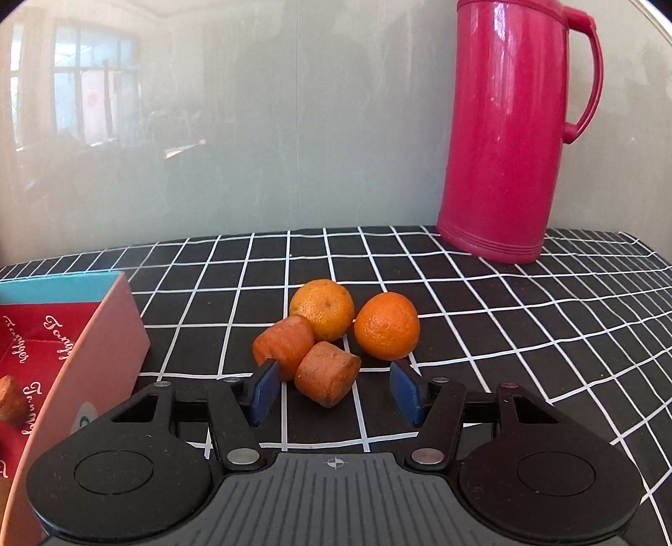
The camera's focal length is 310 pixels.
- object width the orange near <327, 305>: 4 cm
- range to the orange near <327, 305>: 18 cm
